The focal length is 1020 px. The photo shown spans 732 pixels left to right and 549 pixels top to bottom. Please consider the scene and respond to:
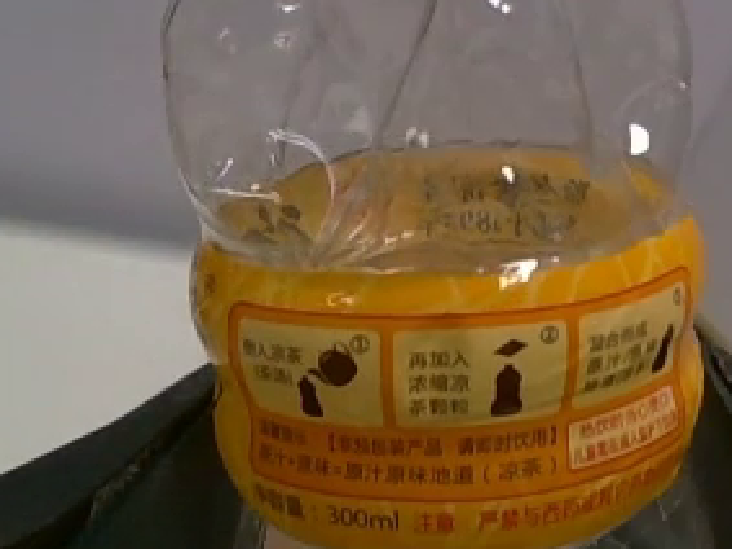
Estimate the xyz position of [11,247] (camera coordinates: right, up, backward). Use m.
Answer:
(-0.250, 0.020, -0.771)

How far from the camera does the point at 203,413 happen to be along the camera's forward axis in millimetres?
120

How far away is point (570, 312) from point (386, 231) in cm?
2.0

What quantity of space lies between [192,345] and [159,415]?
2.073 ft

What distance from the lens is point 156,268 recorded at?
791 millimetres

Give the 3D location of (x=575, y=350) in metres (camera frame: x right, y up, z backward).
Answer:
(0.020, -0.007, -0.096)

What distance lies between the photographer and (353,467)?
0.100m

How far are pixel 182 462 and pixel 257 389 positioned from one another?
1.4cm

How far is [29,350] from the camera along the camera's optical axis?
2.303 feet

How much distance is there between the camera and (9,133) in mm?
765

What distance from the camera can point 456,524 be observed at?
0.099 metres

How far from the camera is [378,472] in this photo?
9.9cm

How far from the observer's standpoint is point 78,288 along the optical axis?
756 mm

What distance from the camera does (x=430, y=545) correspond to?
0.329ft

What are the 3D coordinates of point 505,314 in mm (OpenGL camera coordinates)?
(13, -4, -94)
